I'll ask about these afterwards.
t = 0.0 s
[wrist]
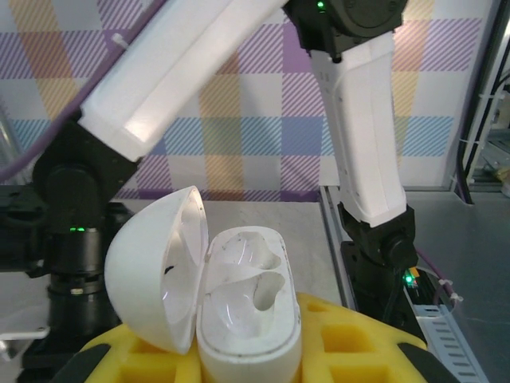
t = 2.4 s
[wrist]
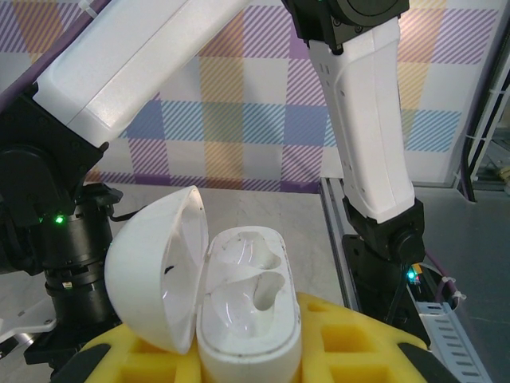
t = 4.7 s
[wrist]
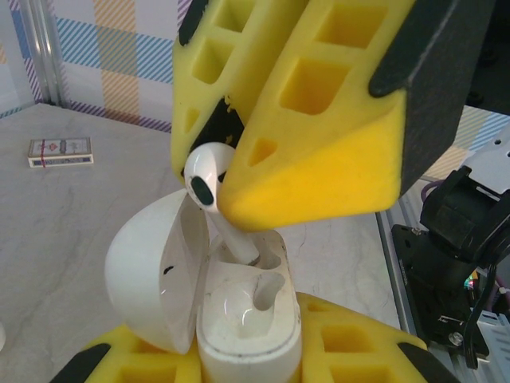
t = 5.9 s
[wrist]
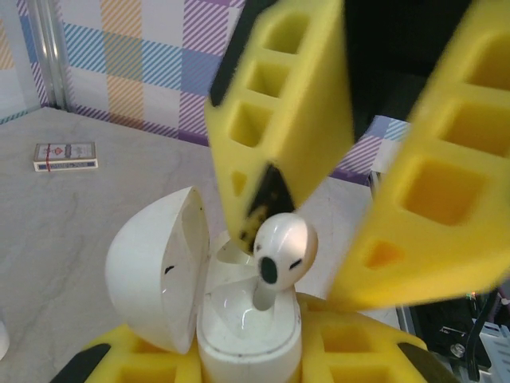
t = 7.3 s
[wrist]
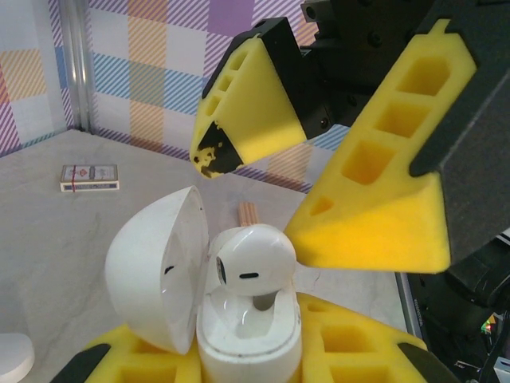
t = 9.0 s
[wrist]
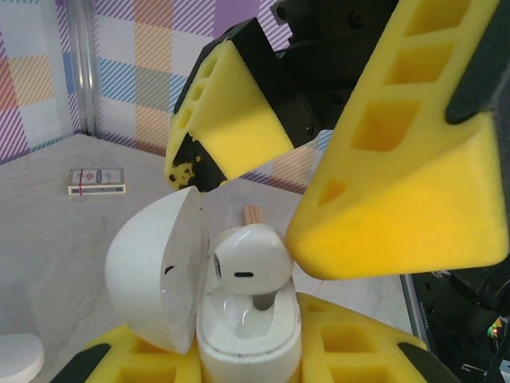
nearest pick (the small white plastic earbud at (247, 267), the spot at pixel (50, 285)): the small white plastic earbud at (247, 267)
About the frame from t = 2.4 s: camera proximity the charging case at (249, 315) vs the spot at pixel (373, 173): the charging case at (249, 315)
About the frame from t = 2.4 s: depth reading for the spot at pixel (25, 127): 18.9 centimeters
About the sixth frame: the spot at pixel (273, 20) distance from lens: 59.0 centimeters
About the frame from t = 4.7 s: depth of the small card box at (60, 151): 49.3 centimeters
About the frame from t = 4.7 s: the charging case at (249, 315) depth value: 5.8 centimeters
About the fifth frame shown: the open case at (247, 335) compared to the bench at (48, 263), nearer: the open case
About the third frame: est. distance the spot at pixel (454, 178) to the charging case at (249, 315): 34.4 centimeters
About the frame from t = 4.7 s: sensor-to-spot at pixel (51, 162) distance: 48.5 centimeters
